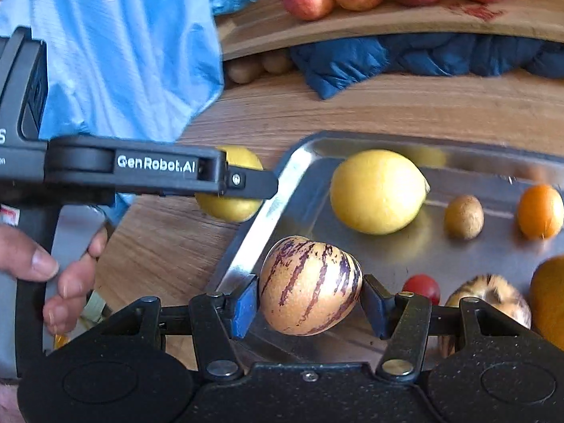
- Counting pixel rows from the top of the image, which of the yellow purple-striped fruit seen at [310, 283] or the small orange seen at [541, 209] has the lower row index? Format: JSON
- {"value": "the small orange"}
- Trimming one side off the image so that the small orange seen at [541, 209] is cut out, which side goes, the left or right? Format: JSON
- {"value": "right"}
- To drop the small orange seen at [541, 209] out of the shot soonest, which way should the camera pan, right or left? Format: JSON
- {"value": "left"}
